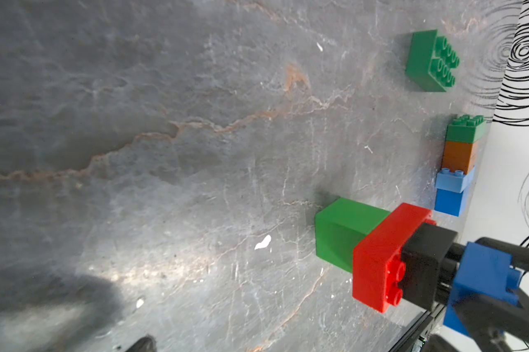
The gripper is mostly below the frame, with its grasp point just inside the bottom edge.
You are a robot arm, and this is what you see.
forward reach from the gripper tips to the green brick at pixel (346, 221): 8.2 cm
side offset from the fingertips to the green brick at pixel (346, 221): 3.6 cm to the right
